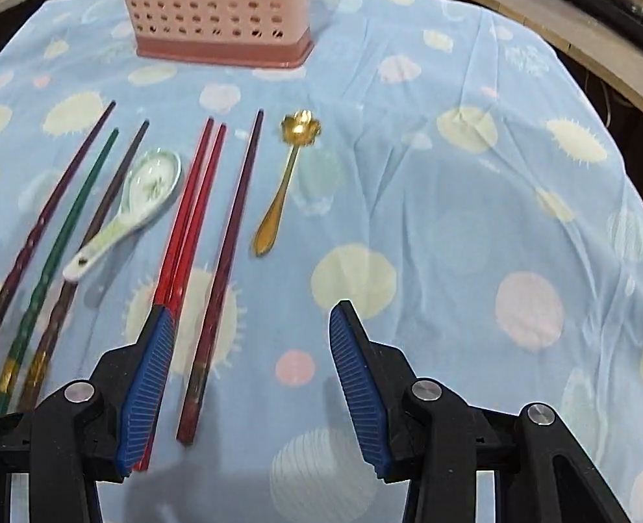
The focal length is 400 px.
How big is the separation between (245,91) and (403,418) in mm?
300

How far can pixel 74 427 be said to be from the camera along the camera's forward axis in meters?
0.062

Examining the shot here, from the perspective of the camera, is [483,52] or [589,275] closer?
[589,275]

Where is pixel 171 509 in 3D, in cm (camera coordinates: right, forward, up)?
(-6.0, 14.6, -11.3)

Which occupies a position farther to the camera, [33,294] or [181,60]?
[181,60]

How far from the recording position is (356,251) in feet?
0.753

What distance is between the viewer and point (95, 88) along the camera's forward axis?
313 mm

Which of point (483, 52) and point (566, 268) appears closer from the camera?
point (566, 268)

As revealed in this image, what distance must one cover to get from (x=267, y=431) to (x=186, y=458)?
3.9 cm

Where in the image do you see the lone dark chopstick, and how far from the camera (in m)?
[223,272], 0.217 m

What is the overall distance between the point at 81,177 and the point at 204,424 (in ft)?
0.661

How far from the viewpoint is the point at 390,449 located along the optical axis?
2.84 inches

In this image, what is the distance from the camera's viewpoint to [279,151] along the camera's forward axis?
27.3 centimetres

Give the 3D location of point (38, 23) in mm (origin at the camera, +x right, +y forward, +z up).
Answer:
(-386, 386, 331)

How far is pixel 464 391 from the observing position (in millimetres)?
187

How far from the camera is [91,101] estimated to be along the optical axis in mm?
302

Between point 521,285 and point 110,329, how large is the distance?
0.760 ft

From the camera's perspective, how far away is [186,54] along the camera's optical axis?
1.108 feet
